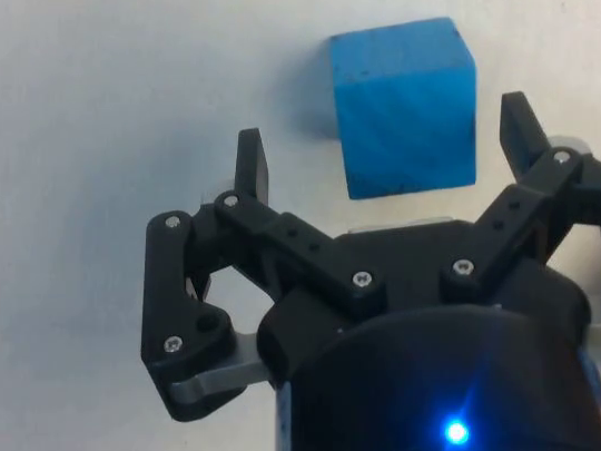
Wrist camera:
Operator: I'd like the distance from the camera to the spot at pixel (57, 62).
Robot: Roughly 28.5 centimetres
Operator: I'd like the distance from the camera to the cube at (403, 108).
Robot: Roughly 23.8 centimetres
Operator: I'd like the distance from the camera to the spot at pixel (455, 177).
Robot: Roughly 25.4 centimetres
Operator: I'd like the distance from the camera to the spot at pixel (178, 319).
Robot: Roughly 15.0 centimetres
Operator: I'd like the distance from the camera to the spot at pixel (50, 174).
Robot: Roughly 31.7 centimetres
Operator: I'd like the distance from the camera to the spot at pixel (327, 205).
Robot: Roughly 32.6 centimetres
